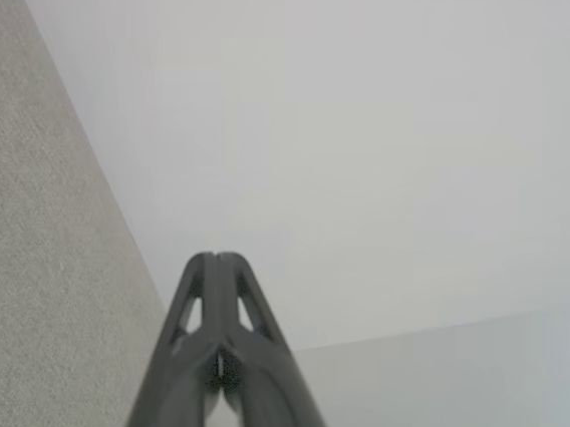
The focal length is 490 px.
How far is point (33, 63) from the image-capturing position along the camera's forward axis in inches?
13.40

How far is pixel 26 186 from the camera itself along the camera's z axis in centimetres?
29.3

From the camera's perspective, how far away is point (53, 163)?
337mm

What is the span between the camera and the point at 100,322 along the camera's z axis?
1.190 feet

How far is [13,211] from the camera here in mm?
272

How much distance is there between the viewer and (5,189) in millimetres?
269

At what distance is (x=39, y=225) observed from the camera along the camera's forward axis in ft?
0.979

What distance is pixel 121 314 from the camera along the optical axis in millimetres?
410

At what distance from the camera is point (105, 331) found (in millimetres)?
371
